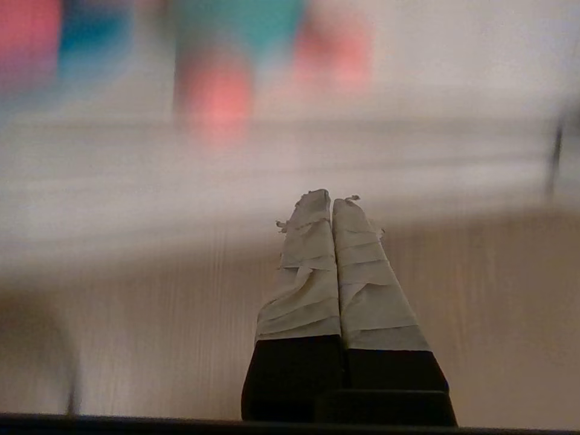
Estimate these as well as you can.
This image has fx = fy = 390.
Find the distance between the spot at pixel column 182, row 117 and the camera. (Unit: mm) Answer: 287 mm
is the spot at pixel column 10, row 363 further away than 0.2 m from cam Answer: Yes
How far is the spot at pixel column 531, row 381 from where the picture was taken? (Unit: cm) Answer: 76.8 cm
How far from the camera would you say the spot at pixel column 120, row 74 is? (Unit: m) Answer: 0.259 m
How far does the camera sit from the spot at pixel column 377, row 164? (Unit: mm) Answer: 389 mm
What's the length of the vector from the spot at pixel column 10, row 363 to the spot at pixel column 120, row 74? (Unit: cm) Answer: 25.8 cm
